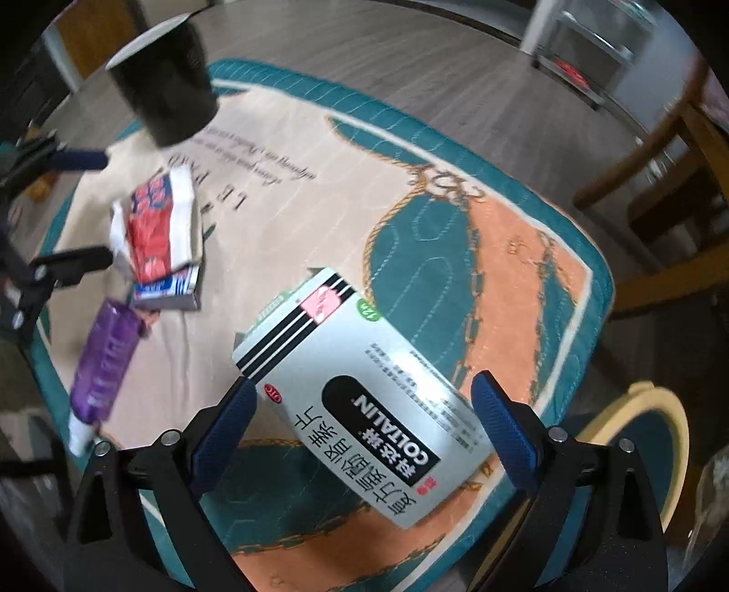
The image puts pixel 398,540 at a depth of 114 mm.
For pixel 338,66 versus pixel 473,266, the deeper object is pixel 338,66.
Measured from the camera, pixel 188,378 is 137 mm away.
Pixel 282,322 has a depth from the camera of 132 mm.
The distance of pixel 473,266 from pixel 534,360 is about 70 mm.
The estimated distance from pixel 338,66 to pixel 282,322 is 791 mm.
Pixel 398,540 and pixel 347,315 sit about 132 mm from each other.
